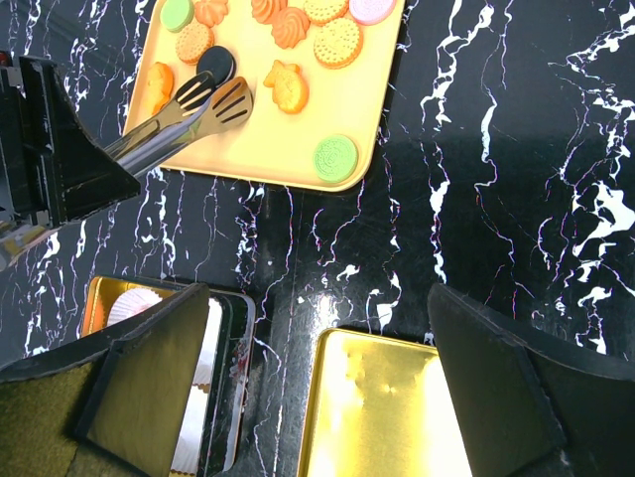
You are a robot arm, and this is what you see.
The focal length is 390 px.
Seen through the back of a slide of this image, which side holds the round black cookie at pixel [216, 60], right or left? right
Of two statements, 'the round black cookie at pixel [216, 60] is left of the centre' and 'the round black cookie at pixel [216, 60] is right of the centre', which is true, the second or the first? the first
